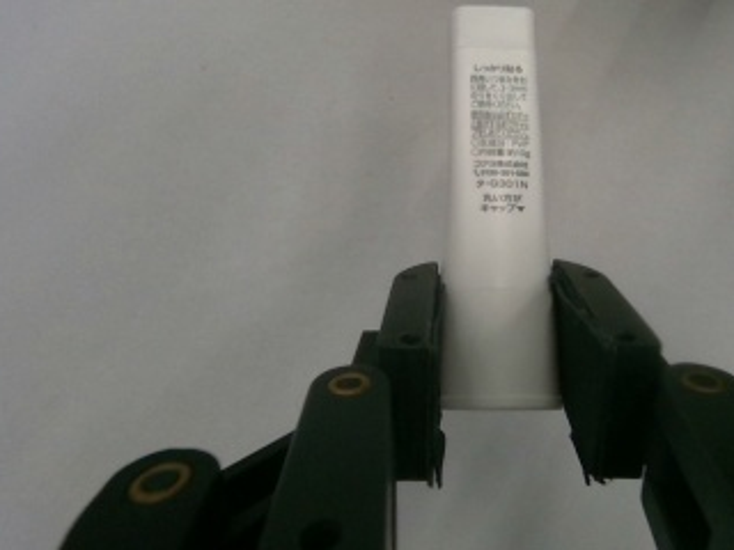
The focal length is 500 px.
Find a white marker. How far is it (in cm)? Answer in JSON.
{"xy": [498, 328], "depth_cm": 8.7}
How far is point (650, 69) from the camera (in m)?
0.178
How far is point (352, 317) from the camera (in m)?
0.142
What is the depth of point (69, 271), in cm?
13.6
